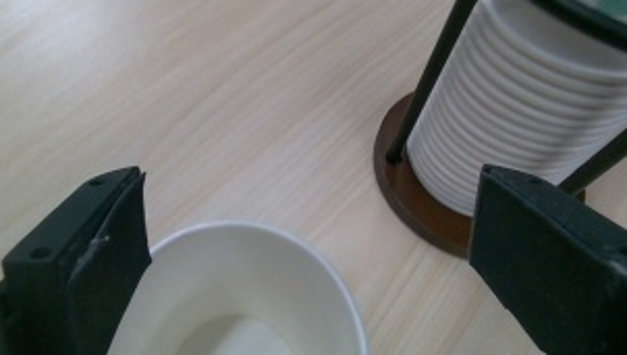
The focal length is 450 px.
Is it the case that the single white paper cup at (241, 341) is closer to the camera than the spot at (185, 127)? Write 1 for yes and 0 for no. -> 1
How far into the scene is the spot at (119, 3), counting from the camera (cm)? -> 28.9 cm
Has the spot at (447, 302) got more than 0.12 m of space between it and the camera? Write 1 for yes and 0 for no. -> 1
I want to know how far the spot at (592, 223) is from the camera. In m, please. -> 0.077 m
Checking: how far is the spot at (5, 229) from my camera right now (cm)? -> 20.2 cm
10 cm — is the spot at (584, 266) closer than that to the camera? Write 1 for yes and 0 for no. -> 1
